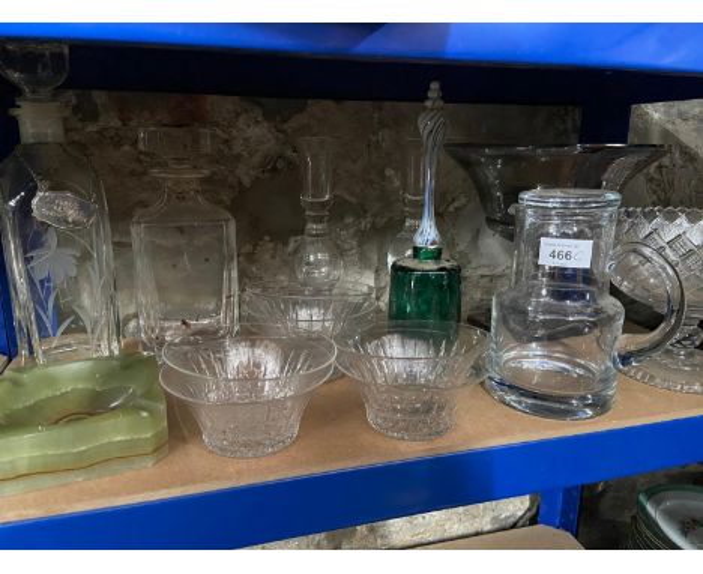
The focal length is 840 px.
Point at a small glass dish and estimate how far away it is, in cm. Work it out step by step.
Position in the image: (248, 385)
Opposite edges: (170, 394), (332, 367)
Size in pixels = √((332 − 170)² + (394 − 367)²) = 164 px
Actual size ≈ 12.7 cm
Depth = focal length × actual size / size in pixels = 840 × 12.7 / 164 = 65.0 cm
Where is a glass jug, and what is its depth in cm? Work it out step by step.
Position in the image: (568, 307)
Opposite edges: (556, 418), (586, 190)
Size in pixels = √((586 − 556)² + (418 − 190)²) = 230 px
Actual size ≈ 20.0 cm
Depth = focal length × actual size / size in pixels = 840 × 20.0 / 230 = 73.0 cm
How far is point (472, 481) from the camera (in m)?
0.632
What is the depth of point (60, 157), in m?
0.714
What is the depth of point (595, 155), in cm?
76.2
